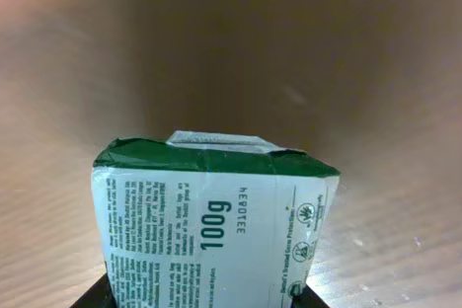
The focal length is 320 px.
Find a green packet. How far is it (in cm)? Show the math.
Location: (214, 198)
Edge pixels: (102, 243), (315, 243)
Apparent span = 315 - 102 = 213 px
Actual span: about 4.7 cm
Distance from the camera = focal length * actual span / apparent span = 320 * 4.7 / 213 = 7.1 cm
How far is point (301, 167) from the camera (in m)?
0.068
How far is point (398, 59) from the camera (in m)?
0.108
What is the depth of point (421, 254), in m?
0.129
